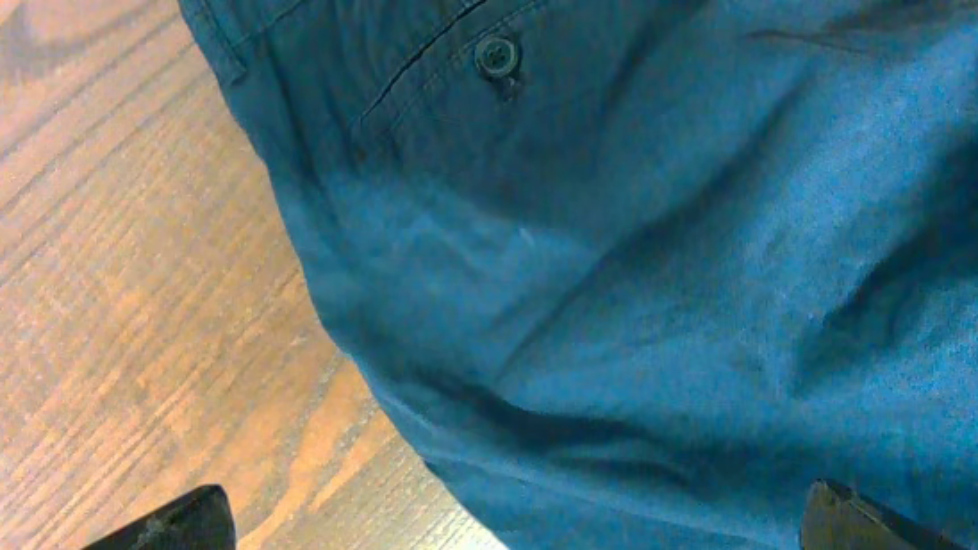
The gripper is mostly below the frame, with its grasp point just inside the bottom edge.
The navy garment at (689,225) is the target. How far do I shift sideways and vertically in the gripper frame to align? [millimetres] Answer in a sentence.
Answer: Aligning the claw with the navy garment at (689,225) in the gripper frame takes 55 millimetres to the right and 22 millimetres up.
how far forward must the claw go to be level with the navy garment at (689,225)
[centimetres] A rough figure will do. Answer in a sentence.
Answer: Projected onto the approach axis, the distance from the fingertips to the navy garment at (689,225) comes to 11 centimetres.
